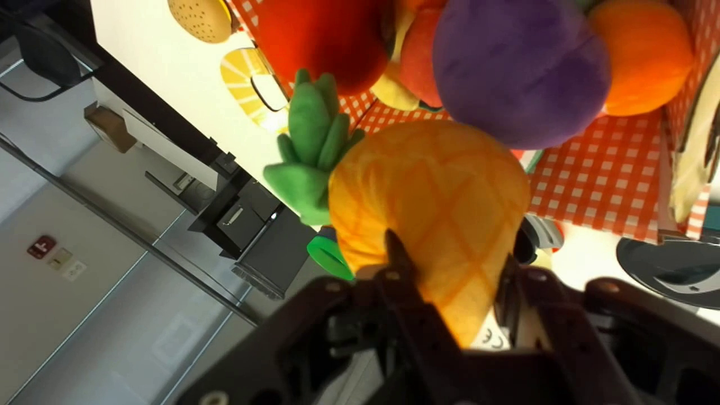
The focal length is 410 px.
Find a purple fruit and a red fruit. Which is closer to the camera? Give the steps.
Purple fruit: at (518, 73), depth ≈ 15.1 cm
Red fruit: at (332, 44), depth ≈ 20.6 cm
Comparison: 15.1 < 20.6
Closer: purple fruit
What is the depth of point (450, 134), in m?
0.16
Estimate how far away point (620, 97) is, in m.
0.18
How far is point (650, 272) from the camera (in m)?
0.35
